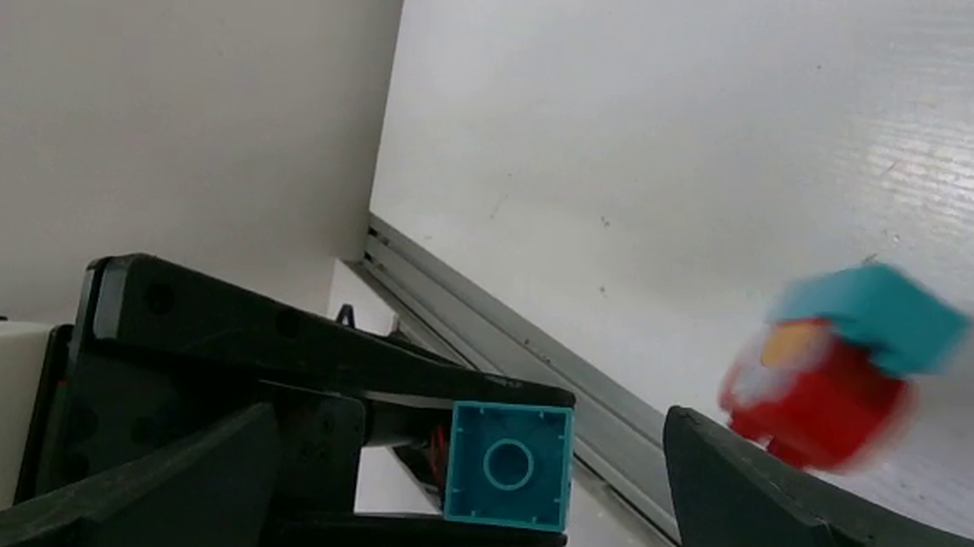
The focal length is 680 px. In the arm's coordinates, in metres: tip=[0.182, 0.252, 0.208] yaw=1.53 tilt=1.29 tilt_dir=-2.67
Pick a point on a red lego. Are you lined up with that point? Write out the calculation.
Red lego: at (795, 372)
Spot straight below the gripper: (937, 419)
Error right in the picture: about -0.036 m
Error up in the picture: about 0.018 m
Picture right, in the arm's axes = (cos(yaw), sin(yaw)) = (cos(1.53), sin(1.53)) = (0.041, 0.999)
Picture up, in the arm's axes = (-sin(yaw), cos(yaw)) = (-0.999, 0.041)
Move = error right * picture right + error up * picture up = -0.036 * (0.041, 0.999) + 0.018 * (-0.999, 0.041) = (-0.019, -0.035) m
Goal = tip + move = (0.182, 0.252) + (-0.019, -0.035) = (0.163, 0.217) m
Length of the move = sqrt((-0.019)^2 + (-0.035)^2) = 0.040 m
Lined up (within 0.02 m)? 0.040 >= 0.02, so no
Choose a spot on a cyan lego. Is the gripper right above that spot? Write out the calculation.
Cyan lego: at (508, 477)
Spot straight below the gripper: (937, 419)
Error right in the picture: about -0.022 m
Error up in the picture: about -0.015 m
Picture right, in the arm's axes = (cos(yaw), sin(yaw)) = (cos(1.53), sin(1.53)) = (0.041, 0.999)
Picture up, in the arm's axes = (-sin(yaw), cos(yaw)) = (-0.999, 0.041)
Move = error right * picture right + error up * picture up = -0.022 * (0.041, 0.999) + (-0.015) * (-0.999, 0.041) = (0.014, -0.023) m
Goal = tip + move = (0.182, 0.252) + (0.014, -0.023) = (0.196, 0.229) m
Length of the move = sqrt(0.014^2 + (-0.023)^2) = 0.027 m
Lined up (within 0.02 m)? 0.027 >= 0.02, so no
